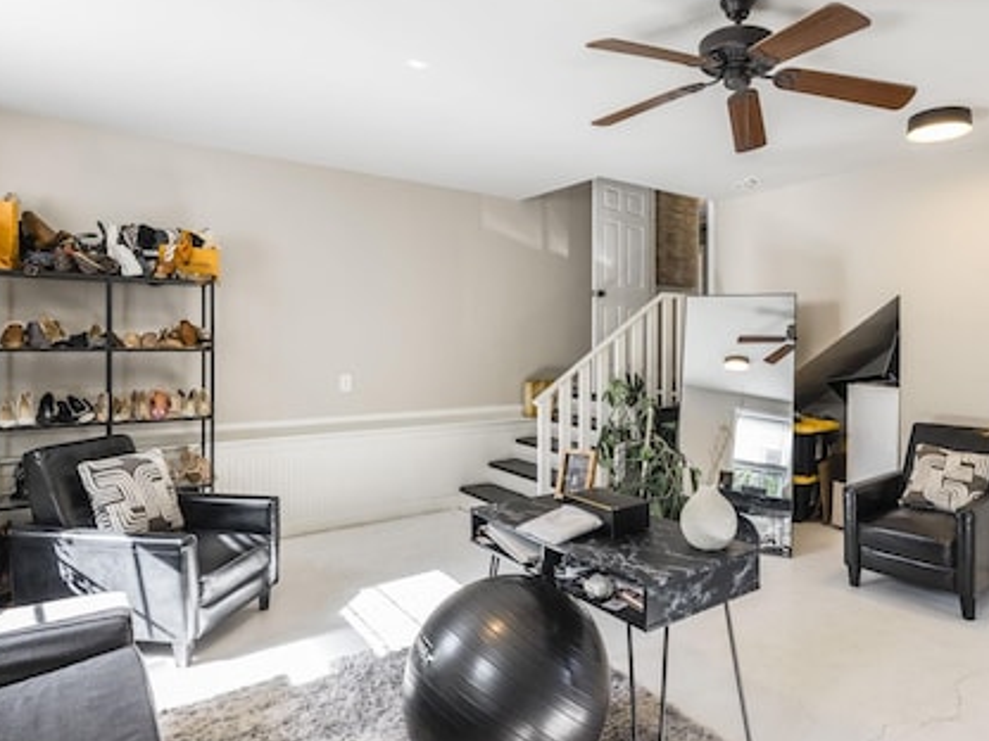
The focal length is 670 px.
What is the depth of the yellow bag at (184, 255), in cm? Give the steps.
Opposite edges: (157, 256), (220, 255)
Actual size: about 36.2 cm
Size in the image = sqrt((220 - 157)^2 + (256 - 255)^2) = 63 px
Distance from the camera = focal length * actual size / size in the image = 670 * 36.2 / 63 = 385.0 cm
